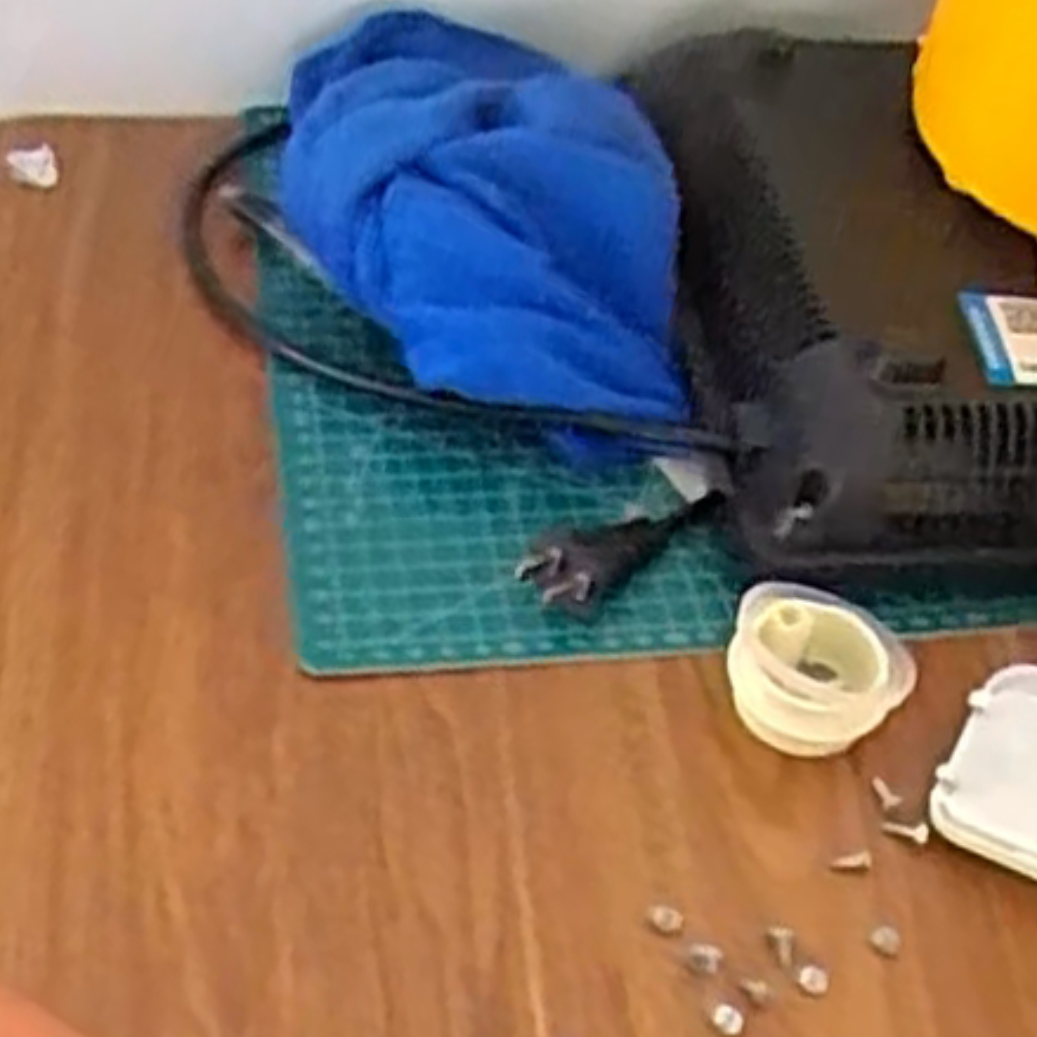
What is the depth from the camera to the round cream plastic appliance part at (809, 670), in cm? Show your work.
Opposite edges: (725, 670), (916, 670)
Real size across the view ~ 5.7 cm
Size in the image = 916 - 725 = 191 px
Focal length ~ 1630 px
Distance = focal length * real size / size in the image = 1630 * 5.7 / 191 = 48.6 cm
